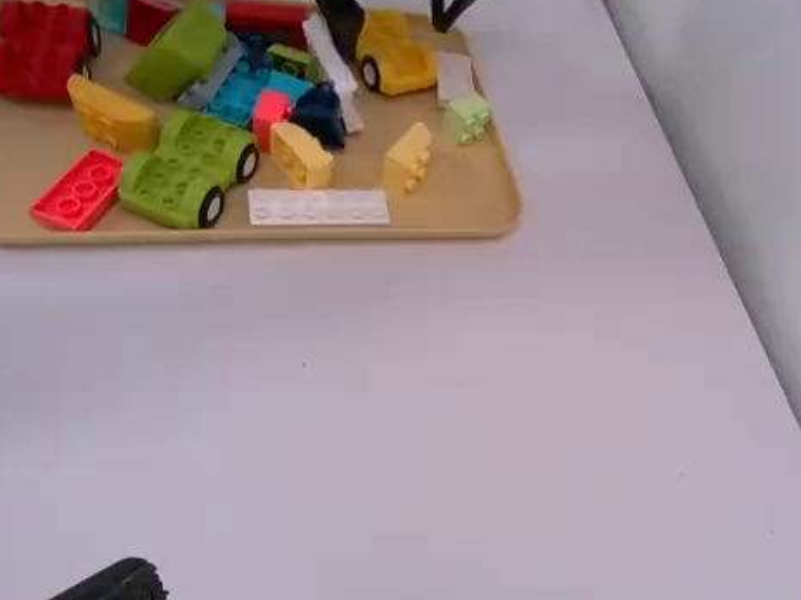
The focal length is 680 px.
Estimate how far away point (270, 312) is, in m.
0.436
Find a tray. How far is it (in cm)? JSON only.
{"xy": [16, 147], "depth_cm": 45.1}
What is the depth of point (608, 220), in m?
0.562
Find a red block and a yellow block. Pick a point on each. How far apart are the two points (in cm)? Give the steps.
Red block: at (85, 191), depth ≈ 43.2 cm
Yellow block: at (115, 120), depth ≈ 44.8 cm
Offset in the image plane ≈ 5.2 cm
Depth offset = 44.8 - 43.2 = 1.6 cm
Distance = sqrt(offset in the image plane^2 + depth offset^2) = sqrt(5.2^2 + 1.6^2) = 5.4 cm
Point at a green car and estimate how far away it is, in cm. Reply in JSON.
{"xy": [177, 182], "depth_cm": 43.7}
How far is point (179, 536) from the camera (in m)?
0.351
